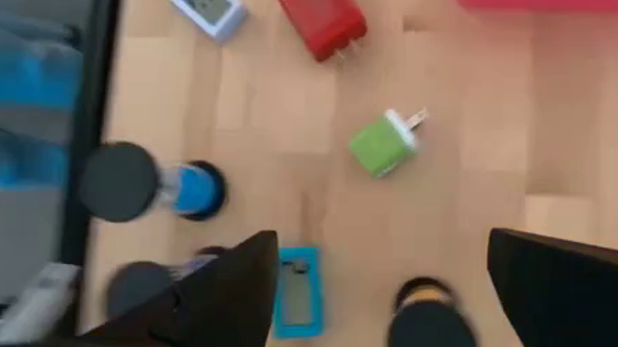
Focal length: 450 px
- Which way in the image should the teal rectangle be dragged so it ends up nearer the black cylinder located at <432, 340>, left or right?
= right
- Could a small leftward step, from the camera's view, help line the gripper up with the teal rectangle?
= yes
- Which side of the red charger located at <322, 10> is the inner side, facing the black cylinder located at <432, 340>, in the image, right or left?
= right
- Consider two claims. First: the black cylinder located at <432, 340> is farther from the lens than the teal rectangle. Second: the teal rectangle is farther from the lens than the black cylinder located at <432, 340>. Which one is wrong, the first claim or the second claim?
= the first claim
